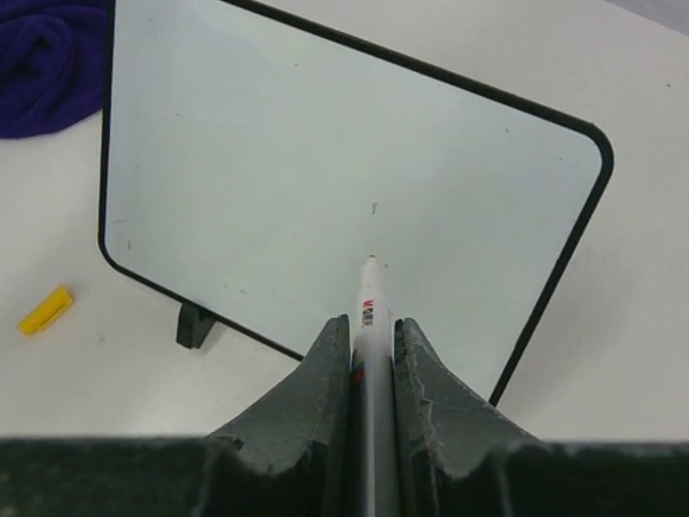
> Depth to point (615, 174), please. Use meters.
0.512 meters
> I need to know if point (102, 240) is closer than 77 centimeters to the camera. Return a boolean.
True
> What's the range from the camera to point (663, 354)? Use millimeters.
436 millimeters
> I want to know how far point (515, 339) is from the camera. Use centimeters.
33.6 centimeters
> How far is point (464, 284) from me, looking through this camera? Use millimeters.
336 millimeters
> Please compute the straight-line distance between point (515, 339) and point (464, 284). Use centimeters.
4.3 centimeters
